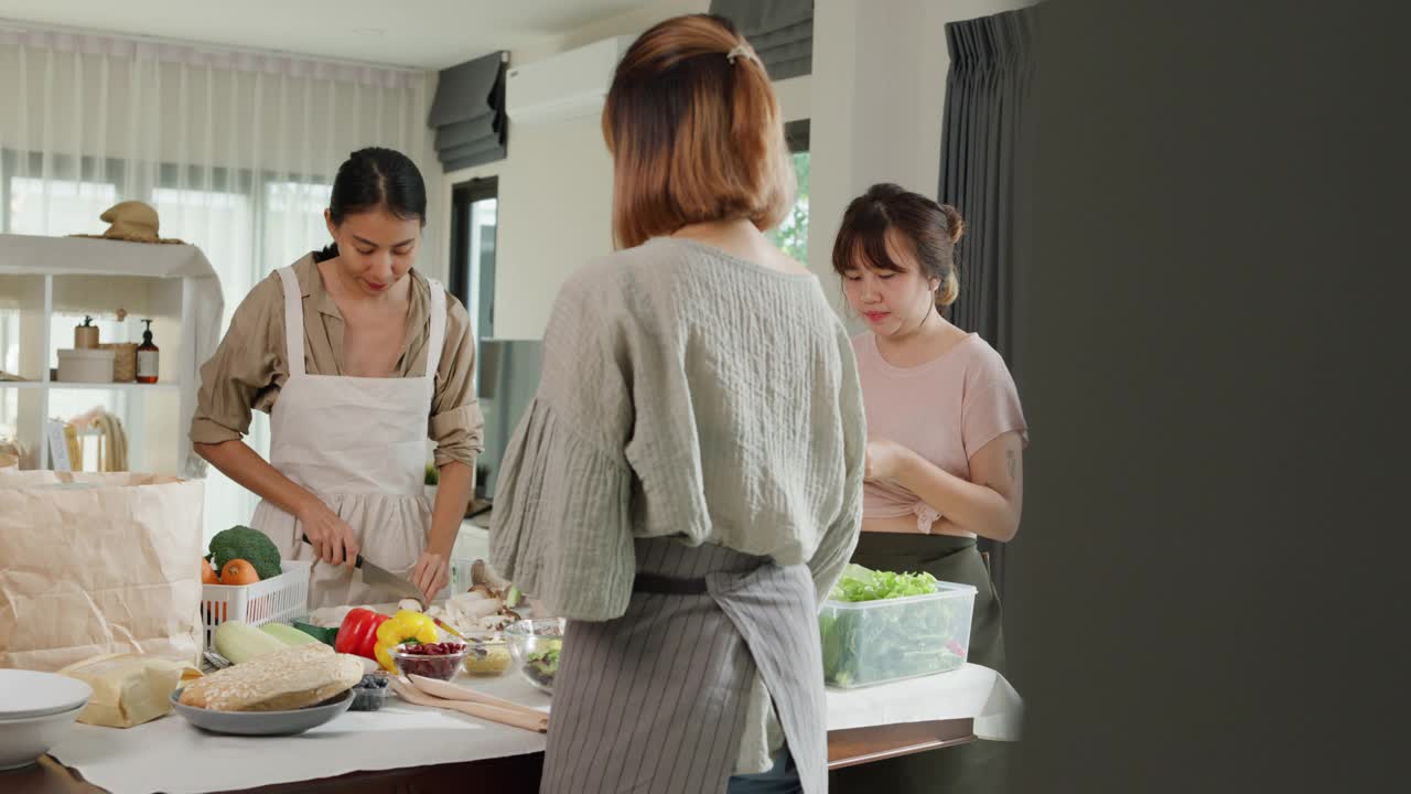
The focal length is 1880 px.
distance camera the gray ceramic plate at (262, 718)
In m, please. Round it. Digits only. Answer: 2.4
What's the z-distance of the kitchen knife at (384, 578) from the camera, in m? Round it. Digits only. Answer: 3.7
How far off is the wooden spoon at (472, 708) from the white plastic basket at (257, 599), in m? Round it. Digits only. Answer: 0.5
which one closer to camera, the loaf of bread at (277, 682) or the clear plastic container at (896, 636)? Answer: loaf of bread
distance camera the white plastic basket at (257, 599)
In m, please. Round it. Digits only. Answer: 2.9
